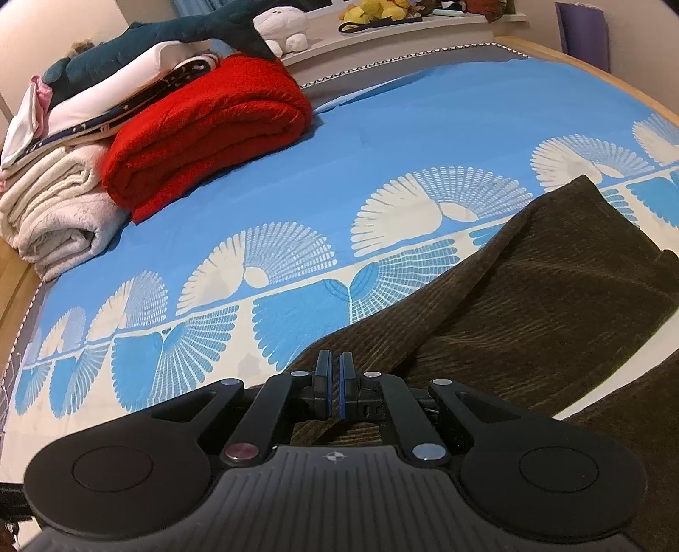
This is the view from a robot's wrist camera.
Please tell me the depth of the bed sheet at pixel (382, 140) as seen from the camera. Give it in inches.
23.1
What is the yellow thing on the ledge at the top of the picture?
It looks like a plush toy.
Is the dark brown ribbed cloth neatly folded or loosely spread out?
It is loosely spread out across the bed.
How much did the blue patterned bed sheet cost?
Can't tell from the photo.
